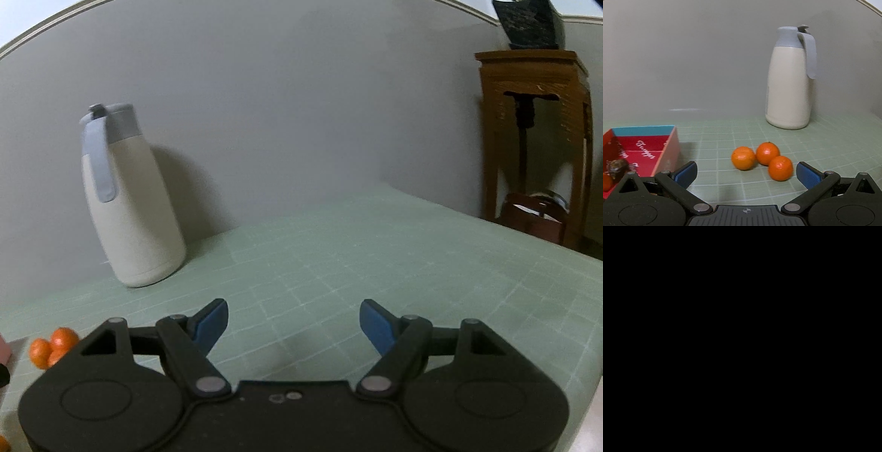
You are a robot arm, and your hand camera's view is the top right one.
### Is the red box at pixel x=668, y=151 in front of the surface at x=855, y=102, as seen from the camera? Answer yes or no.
Yes.

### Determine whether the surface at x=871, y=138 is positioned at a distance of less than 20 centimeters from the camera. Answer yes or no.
No.

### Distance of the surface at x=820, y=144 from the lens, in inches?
About 12.4 inches.

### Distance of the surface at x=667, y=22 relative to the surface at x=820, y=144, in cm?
About 55.4 centimeters.

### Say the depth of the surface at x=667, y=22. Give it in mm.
About 383 millimeters.

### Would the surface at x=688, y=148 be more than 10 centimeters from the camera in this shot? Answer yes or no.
Yes.

